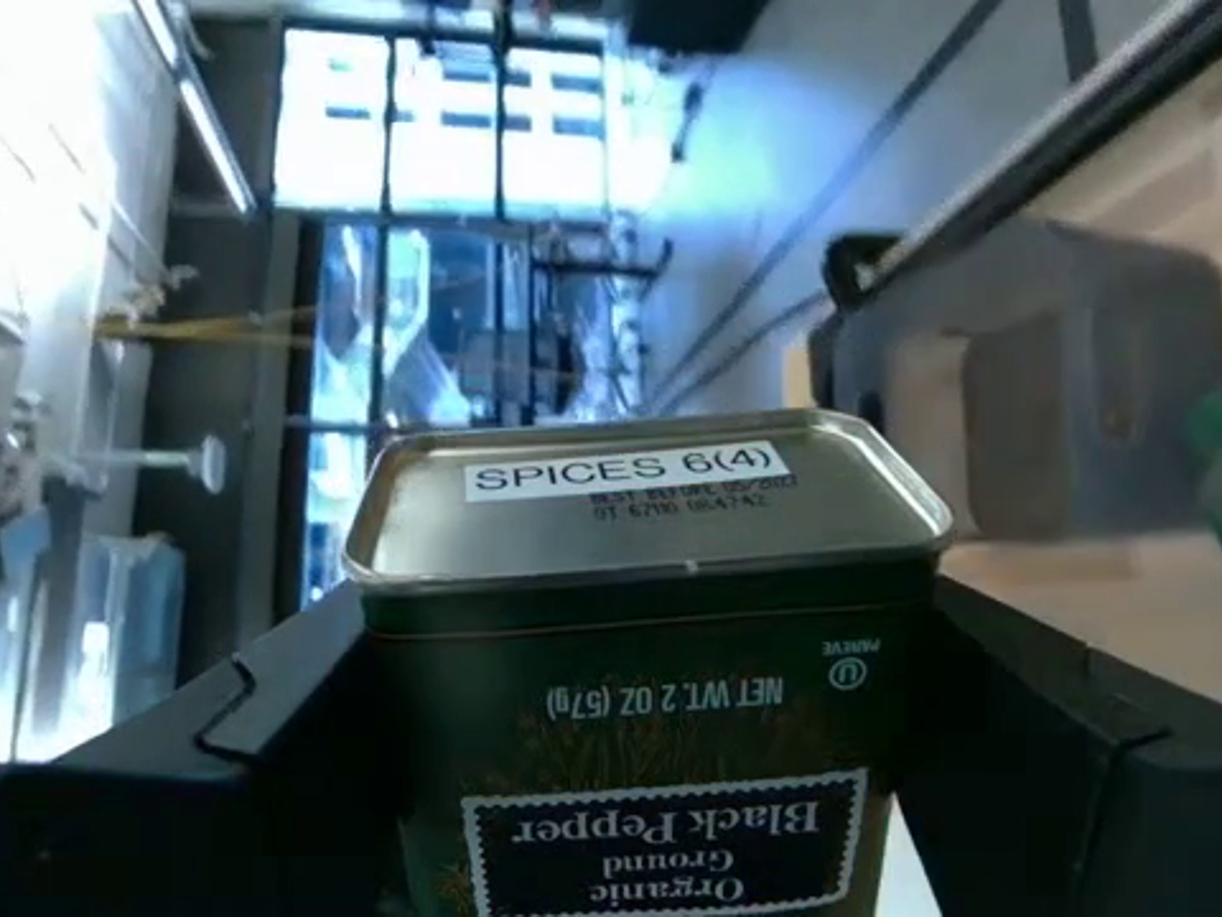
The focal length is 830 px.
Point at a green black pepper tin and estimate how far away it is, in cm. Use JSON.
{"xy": [647, 584], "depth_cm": 7.5}
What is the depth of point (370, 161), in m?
4.834
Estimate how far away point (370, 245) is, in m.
4.806
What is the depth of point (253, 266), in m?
4.727
